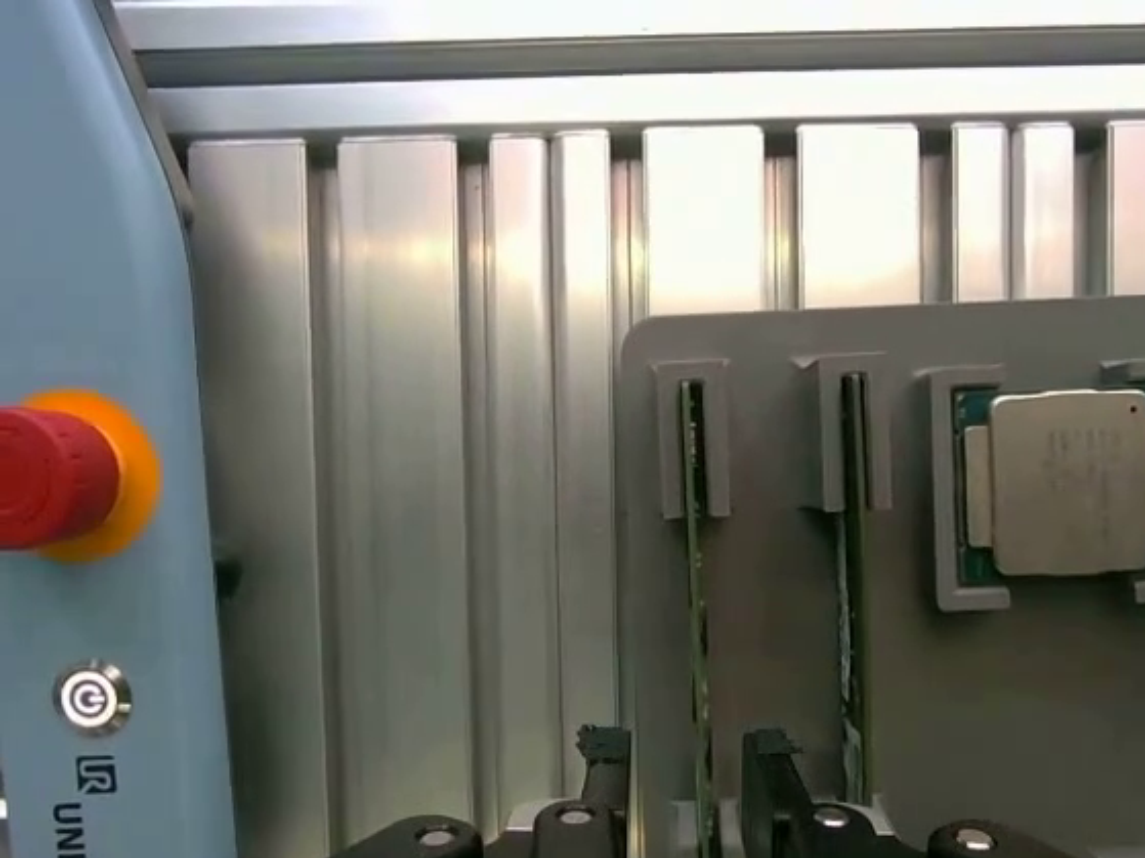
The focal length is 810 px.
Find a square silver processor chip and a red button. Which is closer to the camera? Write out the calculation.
Square silver processor chip: at (1072, 451), depth ≈ 18.8 cm
Red button: at (62, 476), depth ≈ 15.5 cm
Depths: 15.5 < 18.8
Answer: red button
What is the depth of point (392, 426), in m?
0.210
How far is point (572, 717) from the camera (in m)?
0.212
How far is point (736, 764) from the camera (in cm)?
20.4
